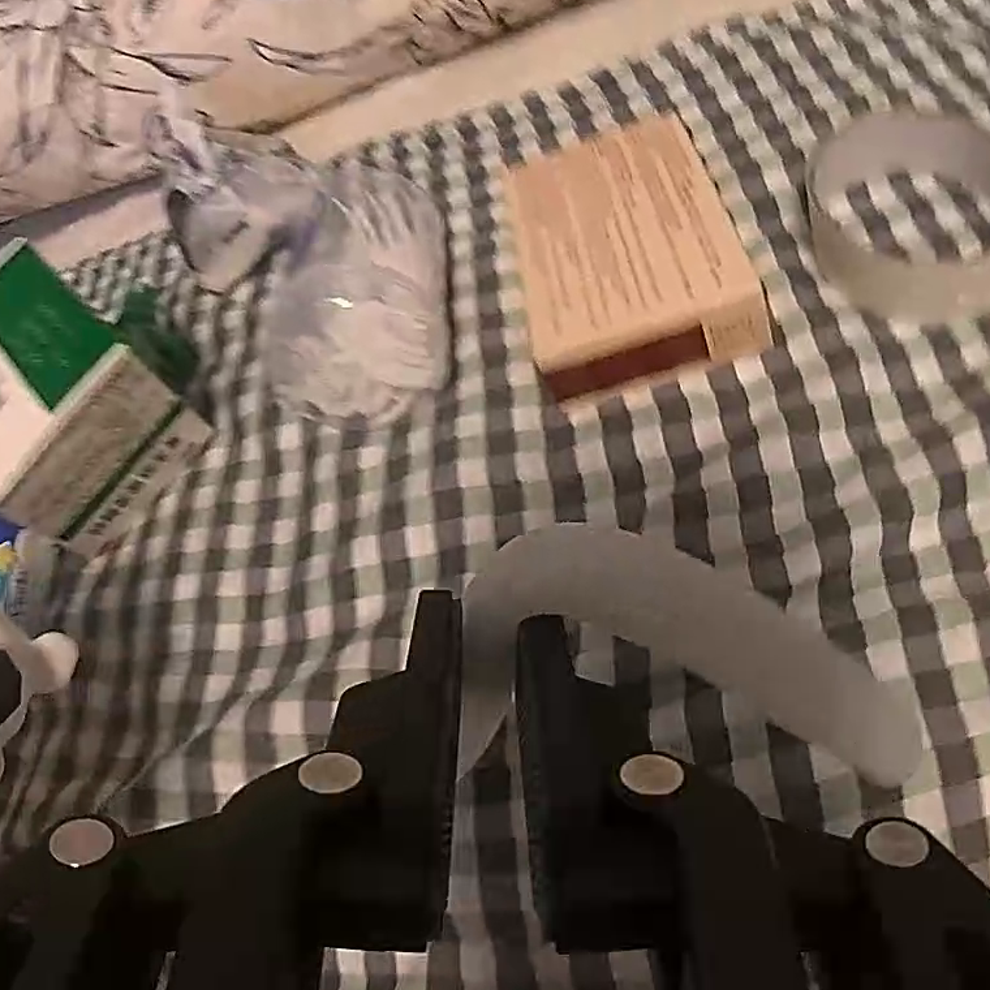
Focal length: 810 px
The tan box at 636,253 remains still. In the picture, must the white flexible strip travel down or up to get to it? Up
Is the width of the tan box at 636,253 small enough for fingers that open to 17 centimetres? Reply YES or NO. YES
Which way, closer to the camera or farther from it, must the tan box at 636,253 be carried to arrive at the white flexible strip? Closer
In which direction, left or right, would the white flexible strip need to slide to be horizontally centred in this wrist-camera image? Left
